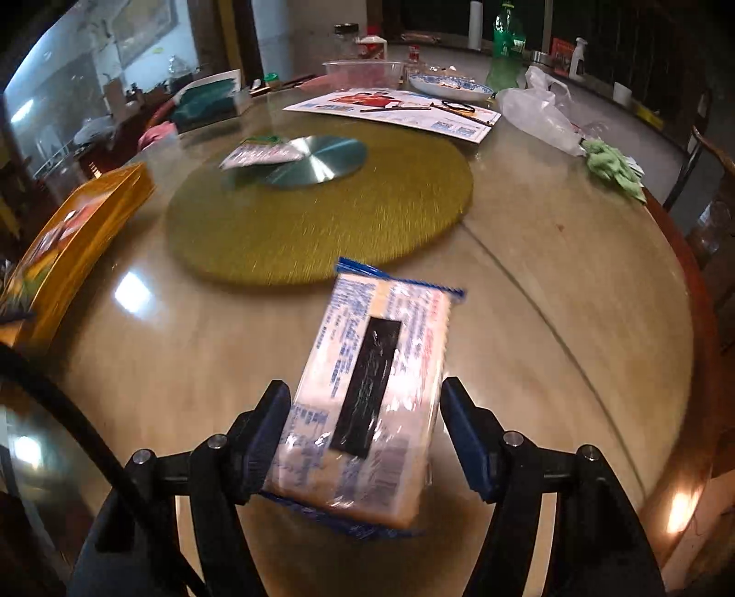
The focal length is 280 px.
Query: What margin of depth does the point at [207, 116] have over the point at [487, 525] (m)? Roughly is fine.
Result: 0.26
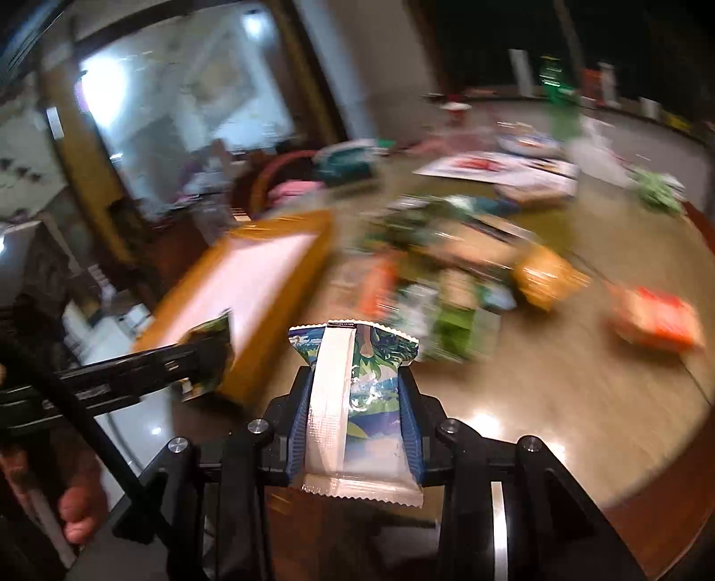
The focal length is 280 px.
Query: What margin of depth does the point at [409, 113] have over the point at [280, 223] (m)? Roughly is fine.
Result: 1.04
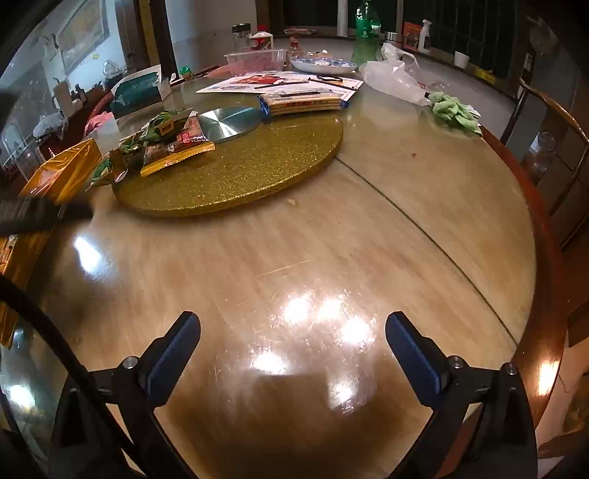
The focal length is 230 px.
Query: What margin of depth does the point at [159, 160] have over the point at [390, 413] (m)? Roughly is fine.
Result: 0.09
